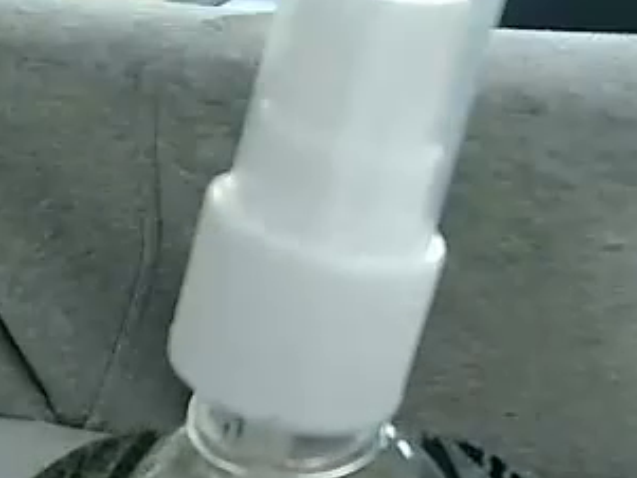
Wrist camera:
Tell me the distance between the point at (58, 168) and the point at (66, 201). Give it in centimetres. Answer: 1.5 cm.
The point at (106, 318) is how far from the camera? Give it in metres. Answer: 0.335 m.
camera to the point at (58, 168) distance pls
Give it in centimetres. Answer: 29.0 cm.
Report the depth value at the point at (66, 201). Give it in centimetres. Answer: 30.1 cm.
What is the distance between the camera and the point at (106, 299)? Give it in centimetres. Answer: 32.9 cm.
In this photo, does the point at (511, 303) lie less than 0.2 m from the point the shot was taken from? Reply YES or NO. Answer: NO.
